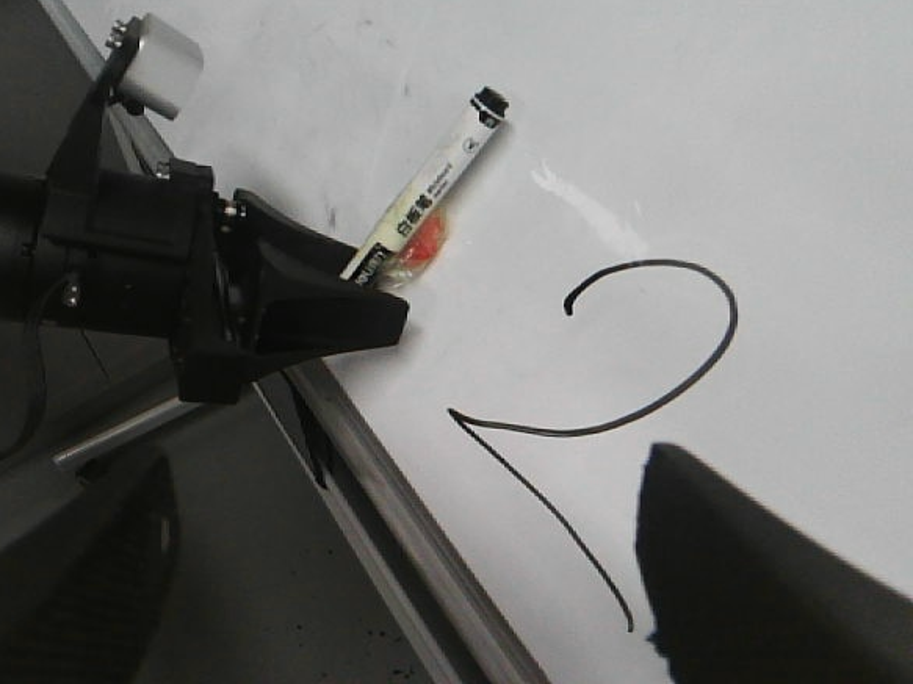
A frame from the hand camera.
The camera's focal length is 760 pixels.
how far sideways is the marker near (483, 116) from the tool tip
Right: 3.0 cm
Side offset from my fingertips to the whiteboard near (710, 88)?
Right: 10.6 cm
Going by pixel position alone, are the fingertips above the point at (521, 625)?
Yep
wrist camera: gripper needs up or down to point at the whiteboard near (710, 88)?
Up
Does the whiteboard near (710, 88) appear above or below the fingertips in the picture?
Above
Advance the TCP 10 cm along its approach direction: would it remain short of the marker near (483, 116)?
Yep
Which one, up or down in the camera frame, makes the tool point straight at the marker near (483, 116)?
Up
